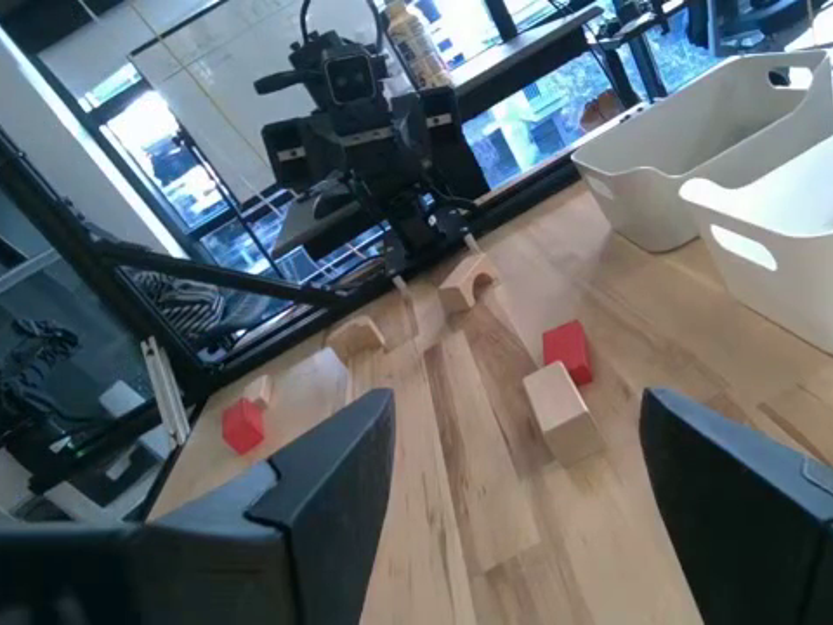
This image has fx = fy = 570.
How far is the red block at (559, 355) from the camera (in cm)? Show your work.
Real size ~ 3.1 cm
Edges: (544, 359), (586, 351)
Apparent size = sqrt((586 - 544)**2 + (359 - 351)**2) = 43 px
Depth = focal length * real size / apparent size = 570 * 3.1 / 43 = 41.1 cm
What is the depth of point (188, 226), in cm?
286.7
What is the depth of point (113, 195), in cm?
264.1
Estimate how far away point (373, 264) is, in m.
0.809
